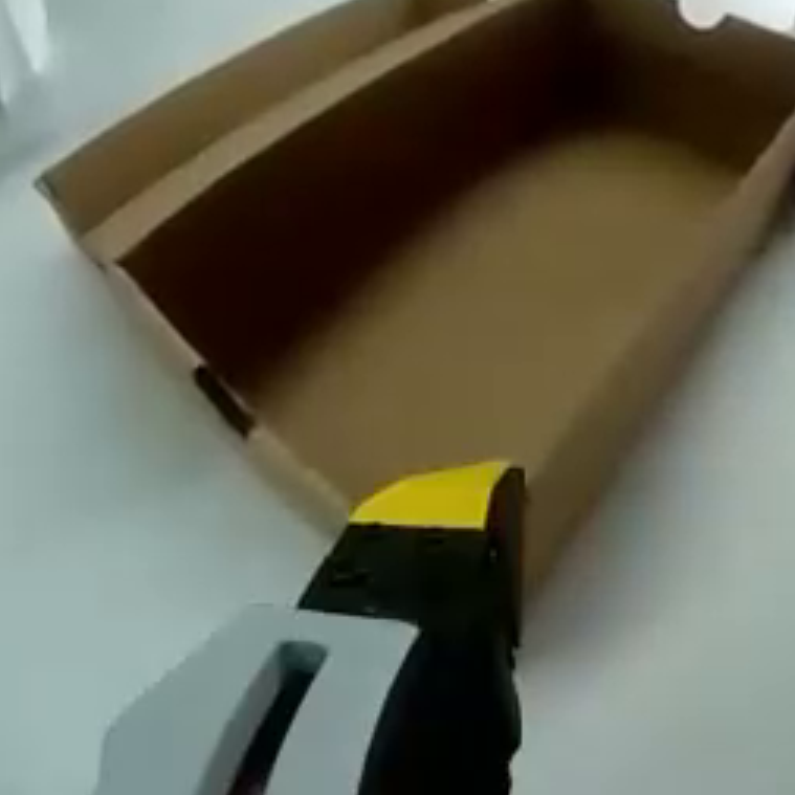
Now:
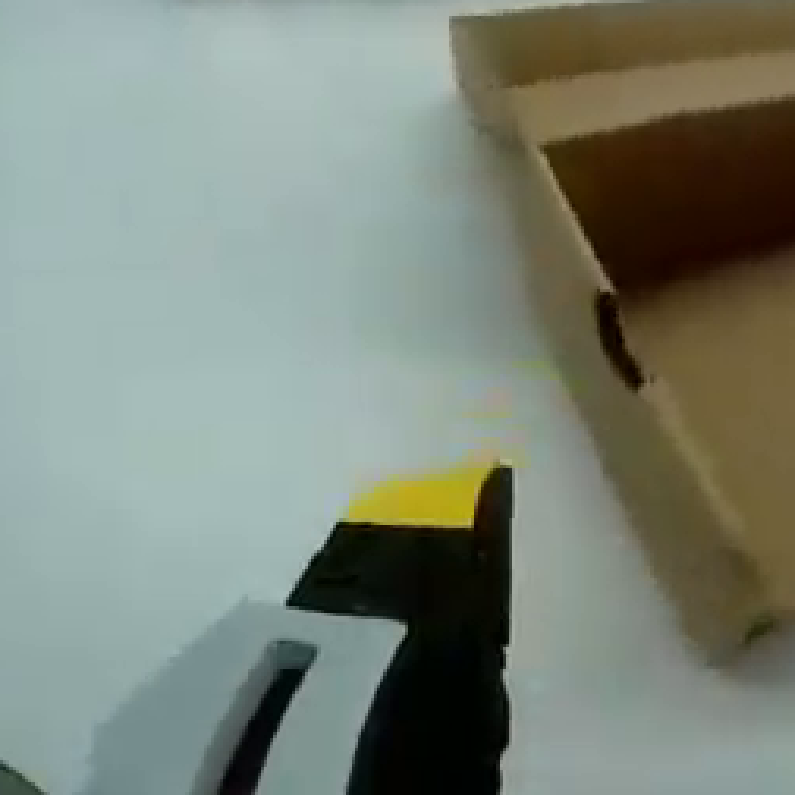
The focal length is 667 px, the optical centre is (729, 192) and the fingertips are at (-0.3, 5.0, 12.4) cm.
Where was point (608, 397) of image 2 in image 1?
[258, 460]
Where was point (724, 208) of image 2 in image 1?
[309, 240]
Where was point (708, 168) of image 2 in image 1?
[275, 211]
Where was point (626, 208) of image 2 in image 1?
[222, 280]
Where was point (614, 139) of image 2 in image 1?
[176, 225]
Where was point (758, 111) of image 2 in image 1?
[297, 140]
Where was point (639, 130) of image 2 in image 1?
[194, 206]
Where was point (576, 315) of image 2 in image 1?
[205, 396]
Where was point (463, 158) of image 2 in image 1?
[97, 300]
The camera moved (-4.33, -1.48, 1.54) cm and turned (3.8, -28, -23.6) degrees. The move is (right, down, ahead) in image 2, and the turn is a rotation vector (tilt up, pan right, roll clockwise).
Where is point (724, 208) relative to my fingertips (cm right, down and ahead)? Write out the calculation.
Match in image 1: (309, 240)
Lens distortion: too large to triangulate
Estimated depth ≈ 27.4 cm
Right of the camera = (x - centre x) * depth / focal length = (724 - 729) * 27.4 / 667 = -0.2 cm
Down from the camera = (y - centre y) * depth / focal length = (208 - 192) * 27.4 / 667 = 0.7 cm
From the fingertips = (right, down, depth) - fingertips = (-0.2, 0.7, 27.4) - (-0.3, 5.0, 12.4) = (0.1, -4.3, 15.0) cm
Between the fingers? no
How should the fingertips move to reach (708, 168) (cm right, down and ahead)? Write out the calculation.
Match in image 1: (275, 211)
Lens distortion: too large to triangulate
Estimated depth ≈ 25.2 cm
Right of the camera = (x - centre x) * depth / focal length = (708 - 729) * 25.2 / 667 = -0.8 cm
Down from the camera = (y - centre y) * depth / focal length = (168 - 192) * 25.2 / 667 = -0.9 cm
From the fingertips = (right, down, depth) - fingertips = (-0.8, -0.9, 25.2) - (-0.3, 5.0, 12.4) = (-0.5, -5.9, 12.8) cm
Between the fingers? no
